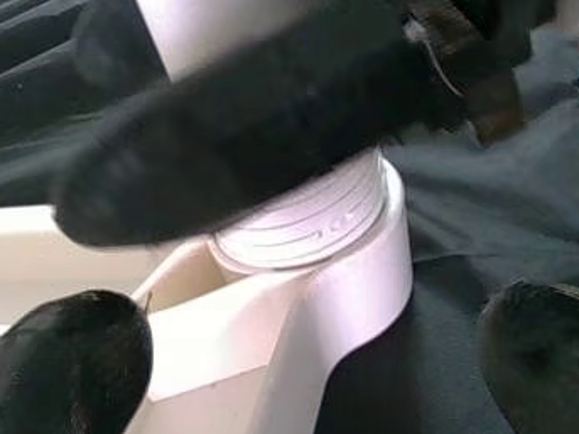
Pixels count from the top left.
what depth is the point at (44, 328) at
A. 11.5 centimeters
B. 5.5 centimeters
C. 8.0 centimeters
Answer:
C
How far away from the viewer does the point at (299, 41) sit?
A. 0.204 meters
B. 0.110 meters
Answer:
B
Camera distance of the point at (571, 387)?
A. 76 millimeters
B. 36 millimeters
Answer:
A
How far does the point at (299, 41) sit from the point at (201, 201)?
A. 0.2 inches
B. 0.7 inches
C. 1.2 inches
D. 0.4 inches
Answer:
C
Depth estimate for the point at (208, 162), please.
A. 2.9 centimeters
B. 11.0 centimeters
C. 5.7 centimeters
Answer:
B
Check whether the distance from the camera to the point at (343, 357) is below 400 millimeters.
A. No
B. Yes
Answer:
B
